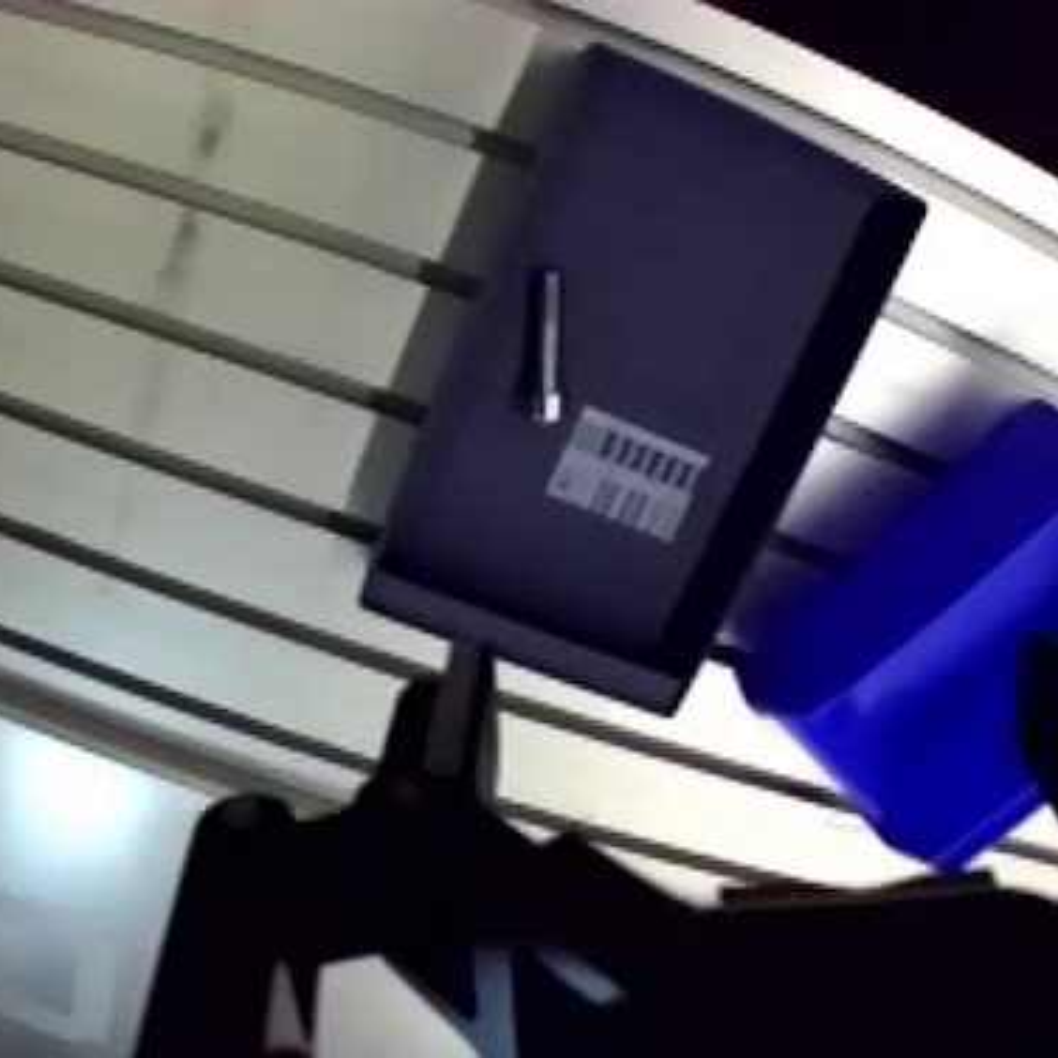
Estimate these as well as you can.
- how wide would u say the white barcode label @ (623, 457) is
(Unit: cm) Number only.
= 3.5
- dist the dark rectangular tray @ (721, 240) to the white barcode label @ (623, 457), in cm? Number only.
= 8.5
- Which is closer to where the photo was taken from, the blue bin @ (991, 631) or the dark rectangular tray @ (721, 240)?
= dark rectangular tray
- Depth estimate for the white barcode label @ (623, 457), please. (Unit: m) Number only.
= 0.387
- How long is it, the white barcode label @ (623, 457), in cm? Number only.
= 5.2
